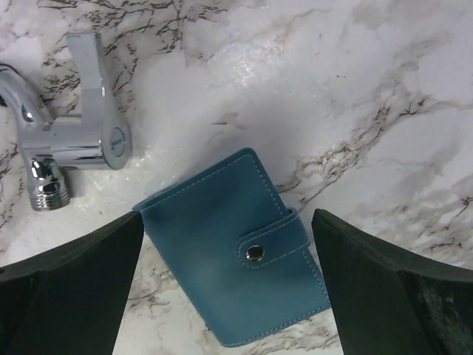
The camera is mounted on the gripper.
Suppose the picture is shown in a mirror. Does the chrome tap fitting then appear on the right?
=> yes
A puck slides from the chrome tap fitting horizontally toward the left border of the image. Will it go over the image's central vertical line?
=> no
